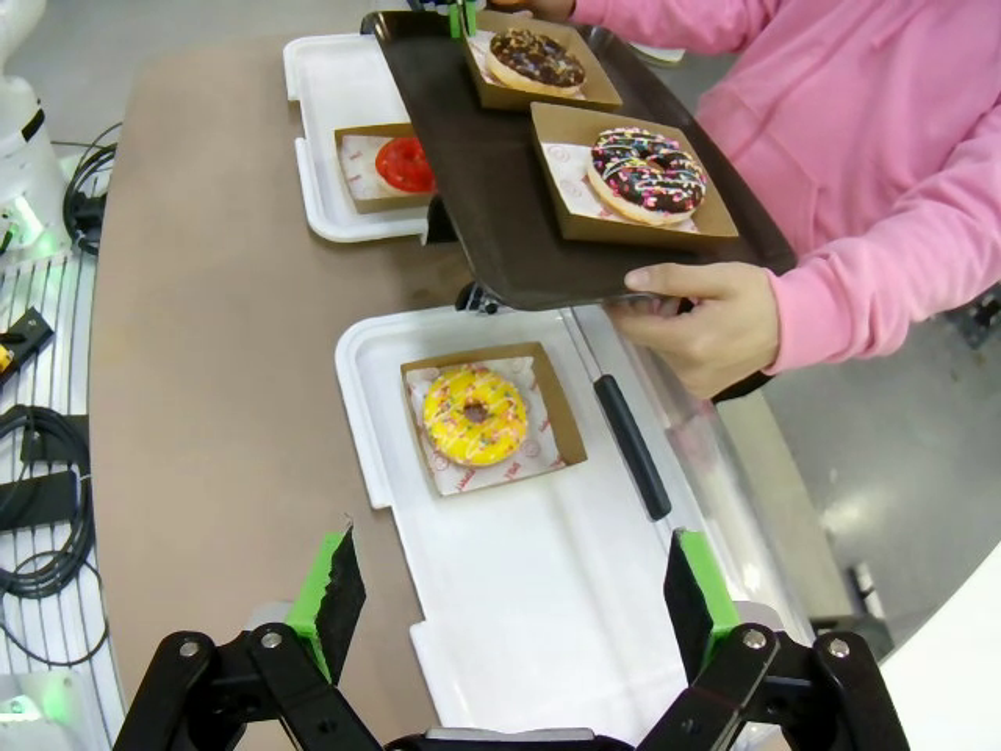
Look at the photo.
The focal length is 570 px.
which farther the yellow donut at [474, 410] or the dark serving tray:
The yellow donut.
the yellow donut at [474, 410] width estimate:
3.6 inches.
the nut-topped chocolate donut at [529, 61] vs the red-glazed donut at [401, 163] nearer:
The nut-topped chocolate donut.
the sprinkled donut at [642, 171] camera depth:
15.2 inches.
